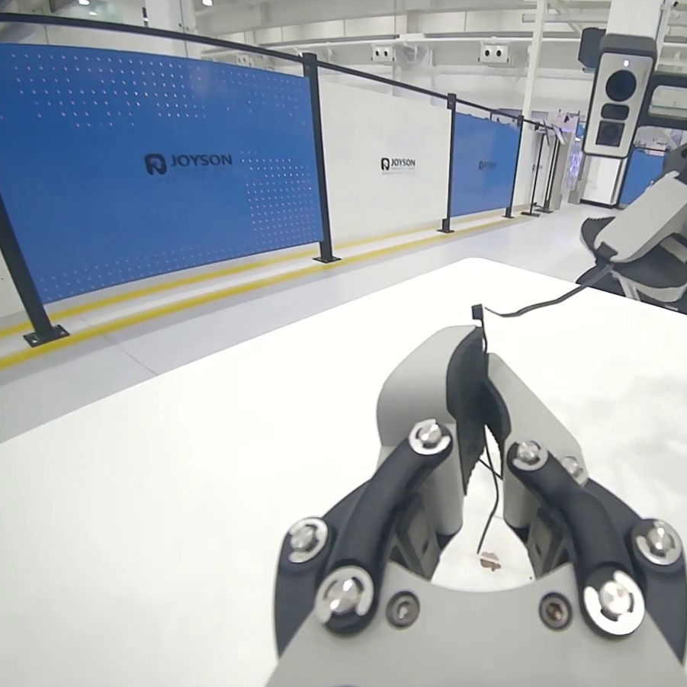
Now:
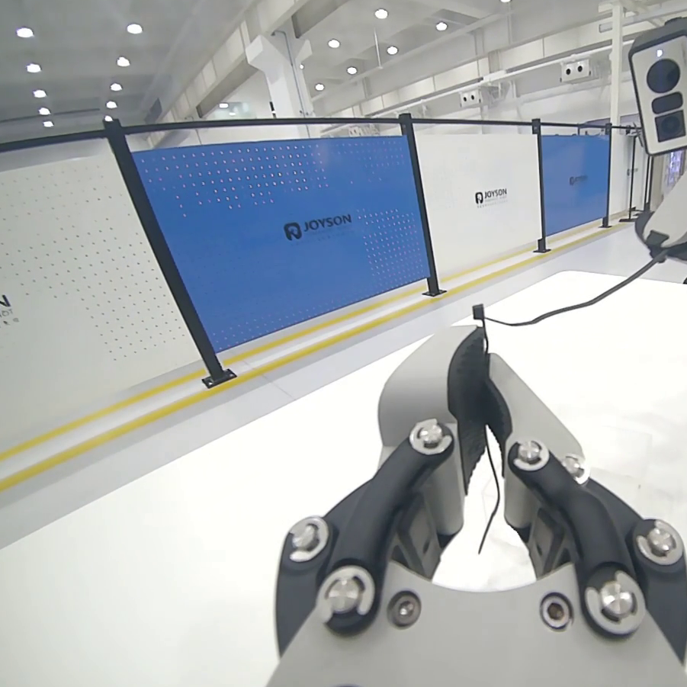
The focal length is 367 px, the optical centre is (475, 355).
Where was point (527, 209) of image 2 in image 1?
[434, 185]
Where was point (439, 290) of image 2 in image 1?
[333, 257]
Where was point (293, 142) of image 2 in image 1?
[166, 58]
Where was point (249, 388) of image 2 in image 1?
[86, 350]
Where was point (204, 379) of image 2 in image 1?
[27, 335]
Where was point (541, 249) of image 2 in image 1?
[445, 229]
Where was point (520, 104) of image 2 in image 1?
[435, 73]
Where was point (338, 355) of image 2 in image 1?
[208, 319]
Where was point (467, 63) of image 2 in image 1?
[384, 16]
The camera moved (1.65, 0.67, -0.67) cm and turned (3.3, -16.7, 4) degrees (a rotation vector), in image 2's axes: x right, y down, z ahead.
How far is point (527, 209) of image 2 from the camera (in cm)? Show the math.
Same point in image 1: (434, 185)
Lens distortion: small
Corrected for the turn = (434, 185) rotated by (-3.3, 16.7, -4) degrees = (531, 209)
Disparity in x = 531 − 527 = 4 px, too small to triangulate
Depth by eye ≈ 320.8 cm
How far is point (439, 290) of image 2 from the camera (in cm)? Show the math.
Same point in image 1: (333, 257)
Lens distortion: small
Corrected for the turn = (333, 257) rotated by (-3.3, 16.7, -4) degrees = (442, 291)
Disparity in x = 442 − 439 = 3 px, too small to triangulate
Depth by eye ≈ 272.7 cm
